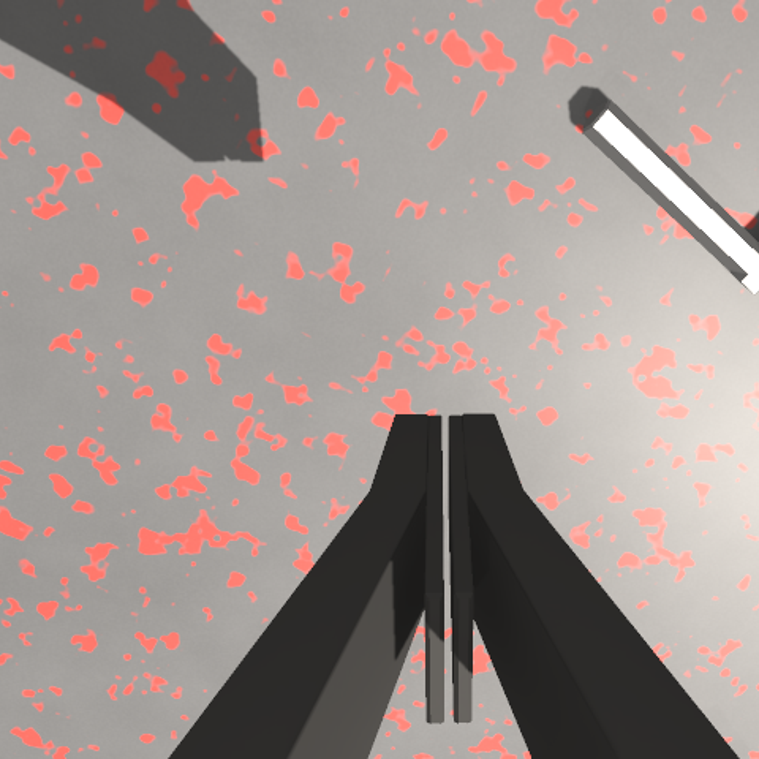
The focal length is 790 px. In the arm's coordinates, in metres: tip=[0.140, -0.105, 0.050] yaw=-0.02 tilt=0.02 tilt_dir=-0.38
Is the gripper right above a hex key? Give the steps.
Hex key: at (699, 204)
Spot straight below the gripper: (437, 306)
Offset right in the image ≈ 0.057 m
Offset up in the image ≈ 0.026 m
Image right, in the arm's axes = (cos(yaw), sin(yaw)) = (cos(-0.02), sin(-0.02)) = (1.000, -0.020)
Image up, in the arm's axes = (-sin(yaw), cos(yaw)) = (0.020, 1.000)
Move = offset right × image right + offset up × image up = 0.057 × (1.000, -0.020) + 0.026 × (0.020, 1.000) = (0.058, 0.025) m
New position = tip + move = (0.140, -0.105) + (0.058, 0.025) = (0.198, -0.080) m
Length of the move = √(0.058² + 0.025²) = 0.063 m
Lined up (within 0.02 m)? 0.063 ≥ 0.02, so no
